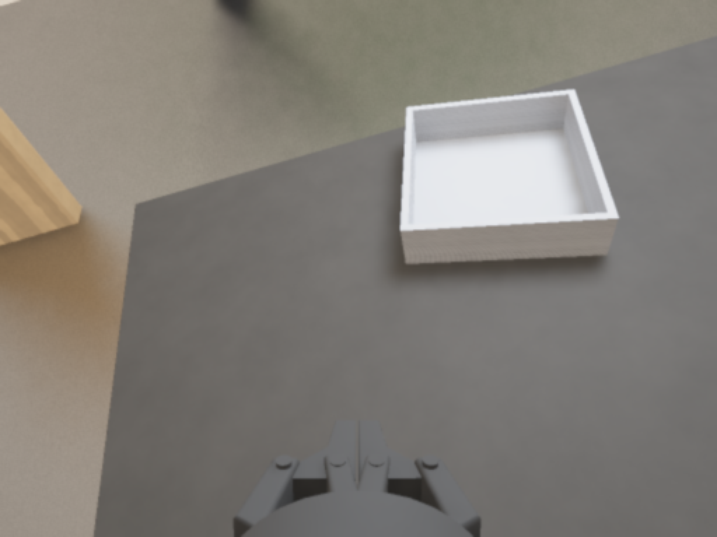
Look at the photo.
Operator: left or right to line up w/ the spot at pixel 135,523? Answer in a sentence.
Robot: To center on the spot at pixel 135,523, the arm must translate left.
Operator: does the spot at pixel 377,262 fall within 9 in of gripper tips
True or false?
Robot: false
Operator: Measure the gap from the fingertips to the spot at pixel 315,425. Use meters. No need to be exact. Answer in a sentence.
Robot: The separation between the fingertips and the spot at pixel 315,425 measures 0.30 m.
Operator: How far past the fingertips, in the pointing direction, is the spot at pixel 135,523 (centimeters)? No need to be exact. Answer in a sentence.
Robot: The gripper's remaining advance to be level with the spot at pixel 135,523 is 21 cm.
